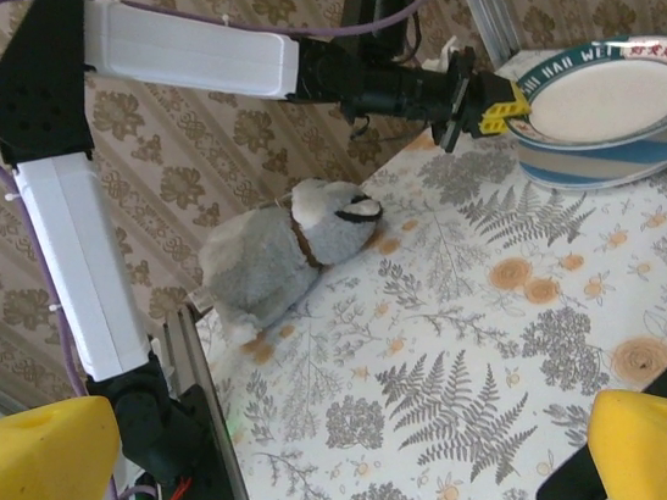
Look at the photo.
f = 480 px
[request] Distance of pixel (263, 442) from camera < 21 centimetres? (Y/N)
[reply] N
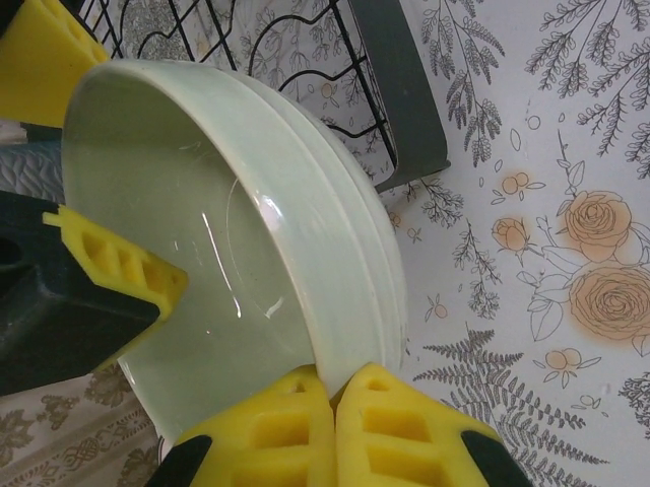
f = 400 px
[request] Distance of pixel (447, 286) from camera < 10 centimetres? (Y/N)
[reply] N
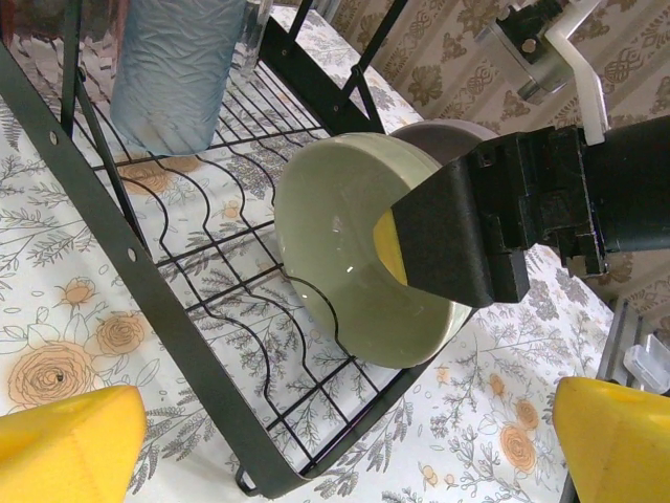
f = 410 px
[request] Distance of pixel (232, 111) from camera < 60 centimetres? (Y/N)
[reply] Y
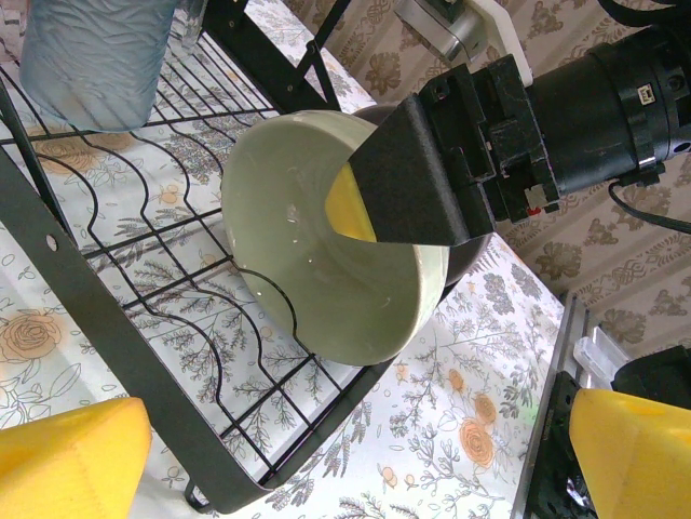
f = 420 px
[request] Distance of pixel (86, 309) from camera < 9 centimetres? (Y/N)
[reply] N
